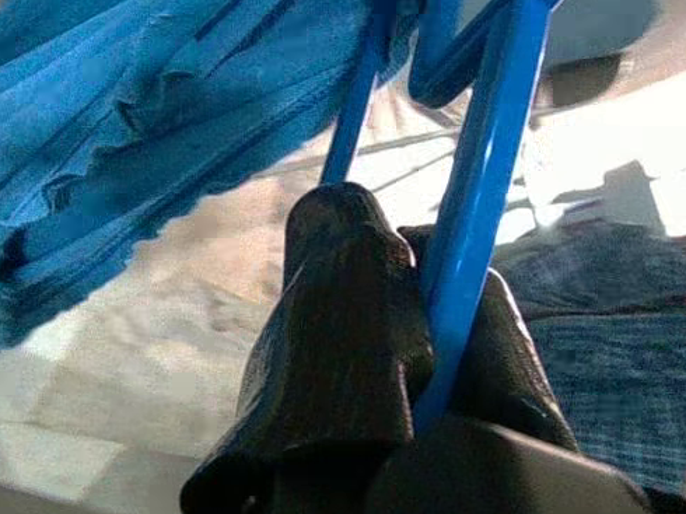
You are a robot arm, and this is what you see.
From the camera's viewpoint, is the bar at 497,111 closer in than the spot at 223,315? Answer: Yes
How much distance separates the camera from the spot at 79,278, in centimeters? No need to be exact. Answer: 19
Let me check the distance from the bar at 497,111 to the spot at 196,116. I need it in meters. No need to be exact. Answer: 0.10
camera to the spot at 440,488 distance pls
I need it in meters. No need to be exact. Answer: 0.06
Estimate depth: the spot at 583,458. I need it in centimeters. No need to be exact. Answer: 7
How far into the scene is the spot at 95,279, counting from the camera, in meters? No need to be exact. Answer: 0.19
